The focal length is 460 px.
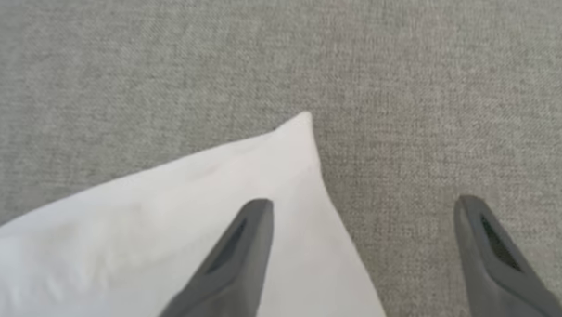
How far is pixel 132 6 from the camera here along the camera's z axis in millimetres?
160

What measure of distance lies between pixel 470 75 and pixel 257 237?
0.271 ft

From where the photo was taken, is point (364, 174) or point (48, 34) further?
point (48, 34)

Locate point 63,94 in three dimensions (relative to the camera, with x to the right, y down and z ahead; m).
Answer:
(-0.061, -0.018, 0.149)

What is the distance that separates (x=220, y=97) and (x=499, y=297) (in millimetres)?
97

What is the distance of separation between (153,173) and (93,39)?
1.96 inches

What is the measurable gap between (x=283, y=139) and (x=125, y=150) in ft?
0.142

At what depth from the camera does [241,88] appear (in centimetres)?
14.2

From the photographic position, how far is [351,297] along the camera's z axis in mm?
114

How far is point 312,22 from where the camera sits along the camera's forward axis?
0.149 meters

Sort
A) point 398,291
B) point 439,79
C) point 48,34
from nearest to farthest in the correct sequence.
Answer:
point 398,291
point 439,79
point 48,34

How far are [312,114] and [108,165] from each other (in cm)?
5.8

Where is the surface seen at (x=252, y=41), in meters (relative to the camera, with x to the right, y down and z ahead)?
(-0.008, -0.036, 0.149)

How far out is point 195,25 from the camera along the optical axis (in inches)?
6.06

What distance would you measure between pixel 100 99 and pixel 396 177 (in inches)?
3.46

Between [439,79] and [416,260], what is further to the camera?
[439,79]

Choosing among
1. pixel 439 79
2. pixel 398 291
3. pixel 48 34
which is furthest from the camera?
pixel 48 34

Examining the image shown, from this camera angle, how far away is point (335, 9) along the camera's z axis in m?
0.150

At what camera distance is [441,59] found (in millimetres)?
138

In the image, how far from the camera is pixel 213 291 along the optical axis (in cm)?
8.6

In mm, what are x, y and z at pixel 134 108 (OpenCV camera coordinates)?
(-41, -14, 144)

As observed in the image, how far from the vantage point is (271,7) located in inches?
6.04

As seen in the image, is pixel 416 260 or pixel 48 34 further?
pixel 48 34
